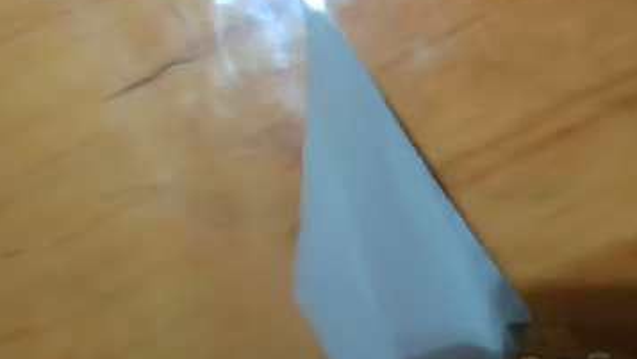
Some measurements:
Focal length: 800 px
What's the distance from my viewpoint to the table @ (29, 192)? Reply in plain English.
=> It's about 55.2 cm away.
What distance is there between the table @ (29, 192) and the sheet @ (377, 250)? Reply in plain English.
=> Roughly 23.1 cm in a straight line.
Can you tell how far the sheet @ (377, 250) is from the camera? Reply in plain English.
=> About 53.2 cm.
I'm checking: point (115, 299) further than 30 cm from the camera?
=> Yes
